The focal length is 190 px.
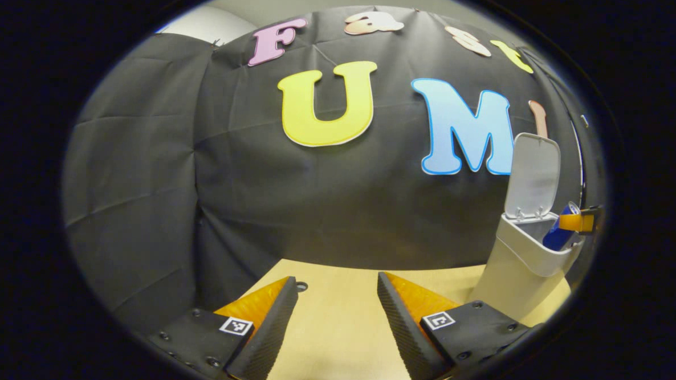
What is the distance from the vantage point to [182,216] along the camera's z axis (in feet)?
2.005

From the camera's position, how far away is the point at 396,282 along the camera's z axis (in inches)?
4.63

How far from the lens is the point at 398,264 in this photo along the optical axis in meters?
0.566

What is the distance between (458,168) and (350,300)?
1.715ft

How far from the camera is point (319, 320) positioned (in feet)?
1.162

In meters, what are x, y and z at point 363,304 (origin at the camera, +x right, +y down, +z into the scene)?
(0.077, 0.364, 0.414)

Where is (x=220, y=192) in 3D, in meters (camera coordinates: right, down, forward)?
(-0.506, 0.006, 0.669)

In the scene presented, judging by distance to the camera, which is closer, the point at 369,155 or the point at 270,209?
the point at 369,155

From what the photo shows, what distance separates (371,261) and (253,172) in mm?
562

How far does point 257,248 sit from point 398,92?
0.851m

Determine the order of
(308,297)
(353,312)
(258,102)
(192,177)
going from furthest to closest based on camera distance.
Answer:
1. (192,177)
2. (258,102)
3. (308,297)
4. (353,312)

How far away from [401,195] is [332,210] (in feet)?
0.729

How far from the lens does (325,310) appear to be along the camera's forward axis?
1.294 ft

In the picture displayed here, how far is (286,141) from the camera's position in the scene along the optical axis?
0.570 m

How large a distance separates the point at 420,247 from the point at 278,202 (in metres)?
0.514

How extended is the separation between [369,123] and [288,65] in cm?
45.7

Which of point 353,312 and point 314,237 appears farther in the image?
point 314,237

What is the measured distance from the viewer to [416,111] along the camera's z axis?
448 mm

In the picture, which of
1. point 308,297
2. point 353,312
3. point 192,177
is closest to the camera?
point 353,312

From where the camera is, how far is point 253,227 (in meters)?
0.666

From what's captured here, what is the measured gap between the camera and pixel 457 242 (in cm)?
46.1

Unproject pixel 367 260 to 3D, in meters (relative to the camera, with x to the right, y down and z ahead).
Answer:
(0.107, 0.281, 0.590)
